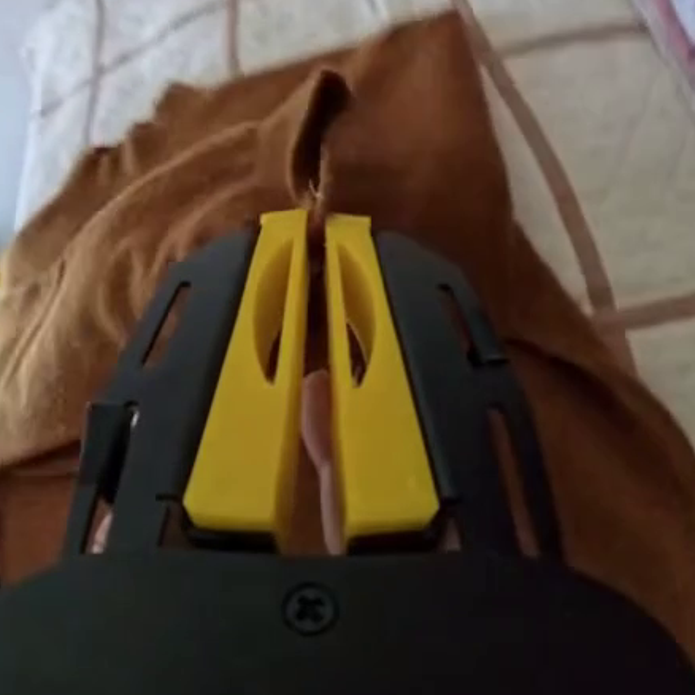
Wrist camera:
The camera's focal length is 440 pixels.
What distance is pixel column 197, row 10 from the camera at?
15.4 inches

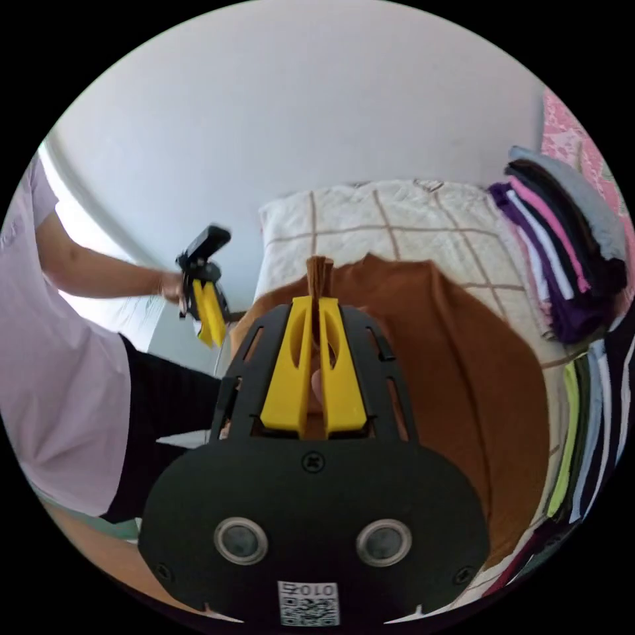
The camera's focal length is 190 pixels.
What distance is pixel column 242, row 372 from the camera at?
2.9 inches

